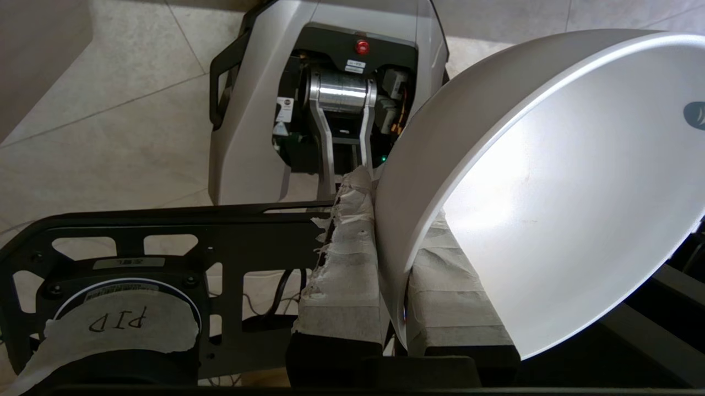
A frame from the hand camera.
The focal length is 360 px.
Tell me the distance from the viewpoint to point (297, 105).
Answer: 33.1in
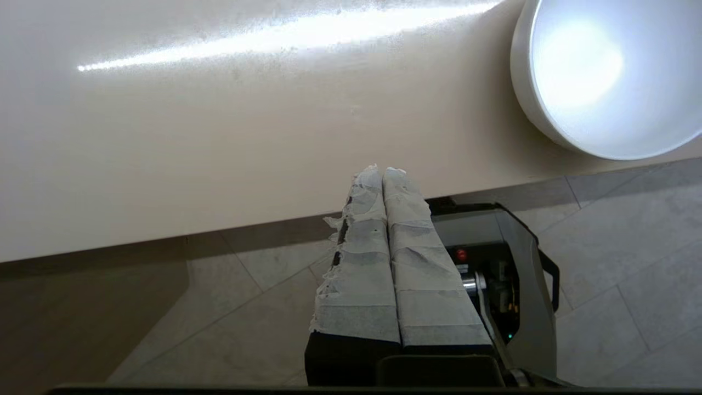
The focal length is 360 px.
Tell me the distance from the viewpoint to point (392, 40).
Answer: 9.1in
